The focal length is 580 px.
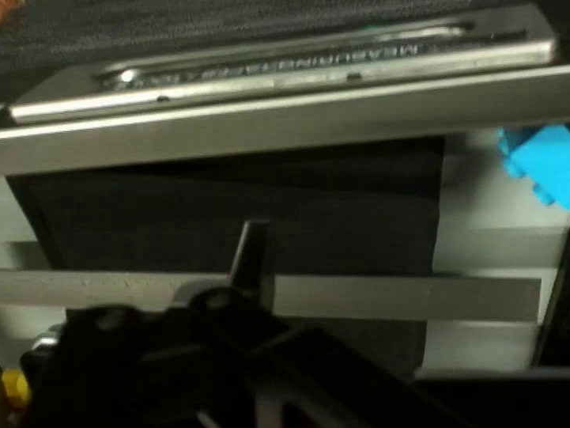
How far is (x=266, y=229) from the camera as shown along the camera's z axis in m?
0.151

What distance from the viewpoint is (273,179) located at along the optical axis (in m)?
0.263

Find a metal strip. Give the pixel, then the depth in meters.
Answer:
(358, 297), 0.269 meters

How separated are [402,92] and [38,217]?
21.2 cm

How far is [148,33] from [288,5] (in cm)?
27.8

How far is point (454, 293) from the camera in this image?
0.841 feet

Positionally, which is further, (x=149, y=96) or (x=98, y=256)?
(x=98, y=256)

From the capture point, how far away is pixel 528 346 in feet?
1.085

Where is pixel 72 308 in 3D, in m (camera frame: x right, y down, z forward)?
(-0.114, 0.051, 0.324)

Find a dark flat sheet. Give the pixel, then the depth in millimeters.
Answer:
(341, 207), 264 millimeters

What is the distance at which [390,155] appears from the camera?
24.4 cm

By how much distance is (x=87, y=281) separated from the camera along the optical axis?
0.309 metres

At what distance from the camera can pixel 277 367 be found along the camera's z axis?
0.089 meters

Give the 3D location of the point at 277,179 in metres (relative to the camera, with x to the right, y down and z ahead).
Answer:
(-0.003, -0.016, 0.262)

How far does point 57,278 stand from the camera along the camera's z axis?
315 millimetres

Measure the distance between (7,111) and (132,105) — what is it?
5.8 centimetres

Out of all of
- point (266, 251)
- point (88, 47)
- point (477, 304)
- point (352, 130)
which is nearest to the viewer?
point (266, 251)

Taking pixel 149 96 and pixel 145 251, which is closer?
pixel 149 96

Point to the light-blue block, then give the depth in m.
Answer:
(560, 168), 0.214 m

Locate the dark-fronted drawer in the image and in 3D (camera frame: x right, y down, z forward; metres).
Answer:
(294,127), at (0.003, -0.028, 0.186)

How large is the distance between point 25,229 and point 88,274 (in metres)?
0.069
